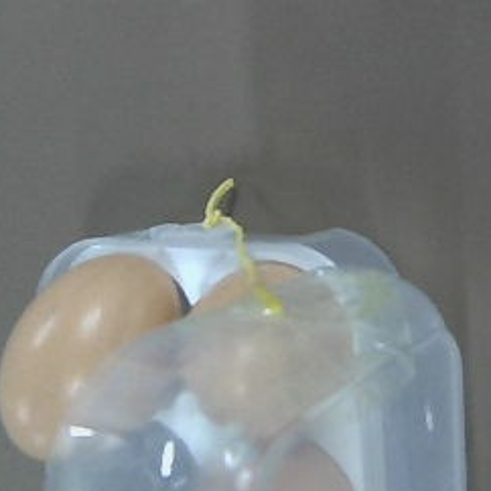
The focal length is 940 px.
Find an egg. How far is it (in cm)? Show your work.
Location: (112, 297)
Opposite edges: (3, 418), (149, 261)
Span in the image = √((149 − 3)² + (418 − 261)²) = 214 px
Physical span ≈ 5.4 cm
Distance from the camera = focal length × physical span ÷ span in the image = 940 × 5.4 ÷ 214 = 23.7 cm
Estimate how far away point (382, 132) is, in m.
0.259
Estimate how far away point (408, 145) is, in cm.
25.6
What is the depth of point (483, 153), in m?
0.248
